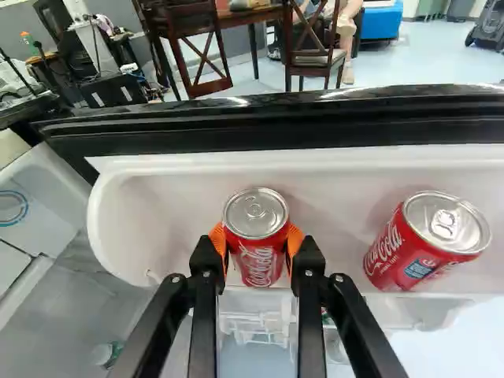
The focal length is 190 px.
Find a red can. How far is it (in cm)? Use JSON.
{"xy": [436, 231], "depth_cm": 12.8}
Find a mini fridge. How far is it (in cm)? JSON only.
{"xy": [124, 185], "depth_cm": 16.0}
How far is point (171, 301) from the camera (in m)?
0.11
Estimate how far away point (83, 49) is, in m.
1.58
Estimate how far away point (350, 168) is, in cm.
13.4
